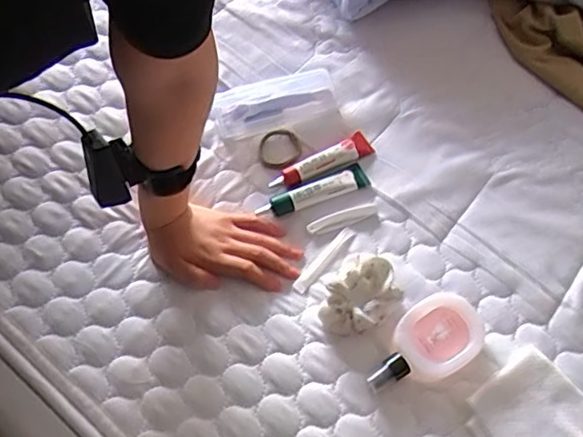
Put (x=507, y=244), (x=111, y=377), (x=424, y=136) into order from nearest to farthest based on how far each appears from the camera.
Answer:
(x=111, y=377)
(x=507, y=244)
(x=424, y=136)

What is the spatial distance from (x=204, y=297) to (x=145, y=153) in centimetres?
17.0

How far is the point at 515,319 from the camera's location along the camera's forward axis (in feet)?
1.897

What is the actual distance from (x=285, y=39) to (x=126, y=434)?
488 millimetres

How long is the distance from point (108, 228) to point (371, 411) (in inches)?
12.72

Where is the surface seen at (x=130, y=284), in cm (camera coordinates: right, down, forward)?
(-16.3, 6.7, 57.3)

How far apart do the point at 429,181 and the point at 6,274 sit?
456 millimetres

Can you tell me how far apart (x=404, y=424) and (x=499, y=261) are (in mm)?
200

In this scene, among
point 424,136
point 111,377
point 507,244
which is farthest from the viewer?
point 424,136

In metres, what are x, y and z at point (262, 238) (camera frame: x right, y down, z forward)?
(-0.030, 0.021, 0.592)

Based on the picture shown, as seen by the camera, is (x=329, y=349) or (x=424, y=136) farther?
(x=424, y=136)

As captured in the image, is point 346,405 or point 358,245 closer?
point 346,405

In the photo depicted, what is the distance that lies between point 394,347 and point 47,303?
0.337 meters

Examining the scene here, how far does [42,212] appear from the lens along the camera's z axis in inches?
23.24

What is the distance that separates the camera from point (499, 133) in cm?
70.2

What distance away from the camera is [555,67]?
72.1 centimetres

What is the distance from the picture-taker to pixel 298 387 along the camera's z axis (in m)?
0.530

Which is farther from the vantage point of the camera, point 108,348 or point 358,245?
point 358,245

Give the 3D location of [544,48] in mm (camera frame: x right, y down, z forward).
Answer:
(326, -219, 728)

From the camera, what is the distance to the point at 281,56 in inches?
27.68

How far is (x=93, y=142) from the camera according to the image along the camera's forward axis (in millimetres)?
494

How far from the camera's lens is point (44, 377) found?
1.687 feet

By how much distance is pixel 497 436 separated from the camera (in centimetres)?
51.3
